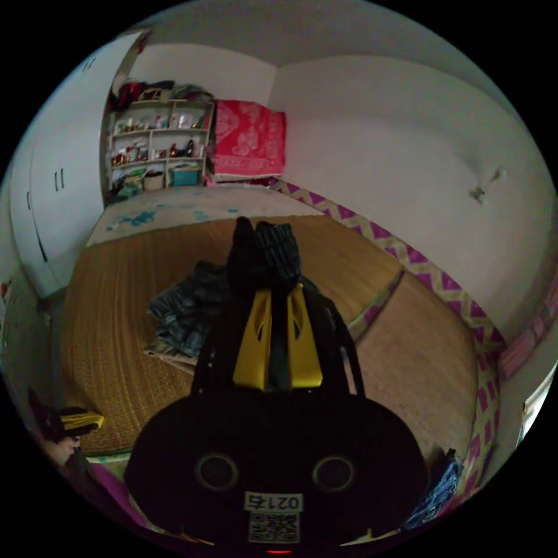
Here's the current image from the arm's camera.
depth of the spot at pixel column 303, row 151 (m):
1.79
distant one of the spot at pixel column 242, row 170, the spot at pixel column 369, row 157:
spot at pixel column 242, row 170
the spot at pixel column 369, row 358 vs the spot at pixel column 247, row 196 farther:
spot at pixel column 247, row 196
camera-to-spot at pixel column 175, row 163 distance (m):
1.59
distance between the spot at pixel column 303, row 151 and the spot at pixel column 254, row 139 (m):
0.68
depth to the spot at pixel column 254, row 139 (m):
1.71
